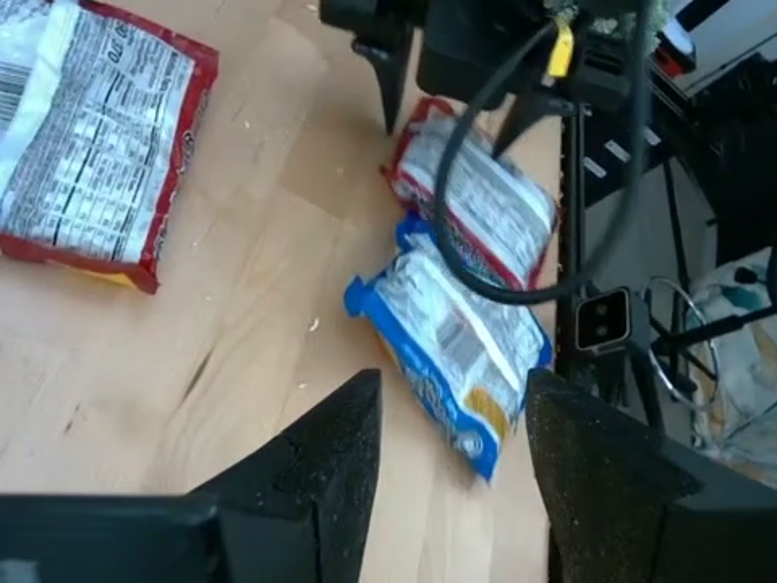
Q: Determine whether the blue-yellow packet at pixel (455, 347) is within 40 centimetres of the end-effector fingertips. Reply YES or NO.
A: YES.
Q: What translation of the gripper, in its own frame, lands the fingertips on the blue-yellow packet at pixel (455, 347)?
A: Right by 1.8 centimetres, down by 7.1 centimetres, forward by 16.9 centimetres.
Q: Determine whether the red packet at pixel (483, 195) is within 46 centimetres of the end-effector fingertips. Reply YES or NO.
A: YES.
